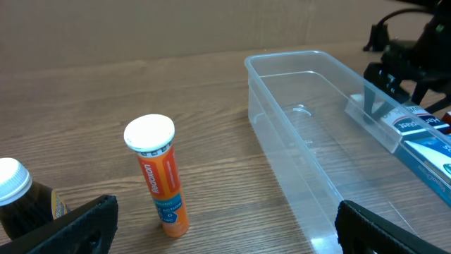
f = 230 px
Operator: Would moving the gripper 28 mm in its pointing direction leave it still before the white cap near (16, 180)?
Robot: yes
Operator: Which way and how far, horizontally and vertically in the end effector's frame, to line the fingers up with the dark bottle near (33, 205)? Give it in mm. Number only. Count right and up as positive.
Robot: (-145, -55)
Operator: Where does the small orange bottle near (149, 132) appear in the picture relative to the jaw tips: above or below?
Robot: above
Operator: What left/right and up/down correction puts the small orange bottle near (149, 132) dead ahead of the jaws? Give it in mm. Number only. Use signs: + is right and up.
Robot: (-51, 1)
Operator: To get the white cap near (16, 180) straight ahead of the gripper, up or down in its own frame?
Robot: down
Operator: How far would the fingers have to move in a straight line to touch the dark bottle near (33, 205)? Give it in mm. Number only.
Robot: 165
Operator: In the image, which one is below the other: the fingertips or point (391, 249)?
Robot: point (391, 249)
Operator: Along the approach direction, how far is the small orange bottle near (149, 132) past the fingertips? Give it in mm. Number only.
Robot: 66
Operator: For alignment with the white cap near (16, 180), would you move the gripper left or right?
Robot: left
